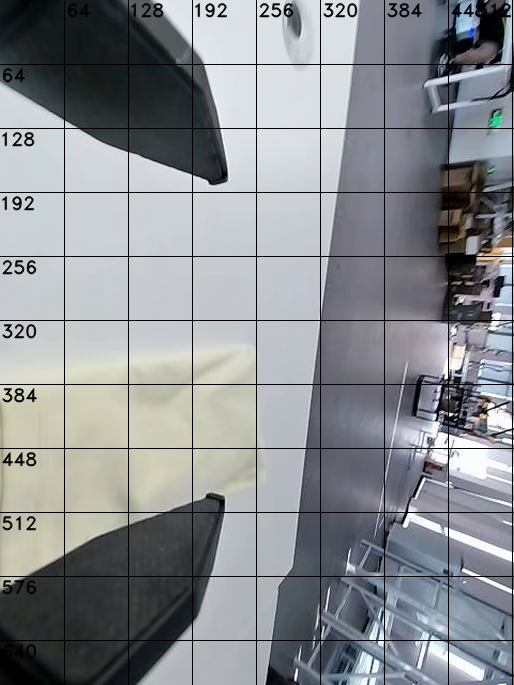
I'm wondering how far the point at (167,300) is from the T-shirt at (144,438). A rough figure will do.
11 centimetres
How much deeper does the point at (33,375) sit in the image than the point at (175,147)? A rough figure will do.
11 centimetres
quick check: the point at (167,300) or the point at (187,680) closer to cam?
the point at (167,300)
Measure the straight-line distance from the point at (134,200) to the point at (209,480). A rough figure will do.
28 centimetres
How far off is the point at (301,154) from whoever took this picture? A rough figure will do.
37 centimetres
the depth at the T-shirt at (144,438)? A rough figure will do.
27 centimetres
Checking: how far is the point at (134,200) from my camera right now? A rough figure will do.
22 centimetres
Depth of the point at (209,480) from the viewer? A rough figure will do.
35 centimetres
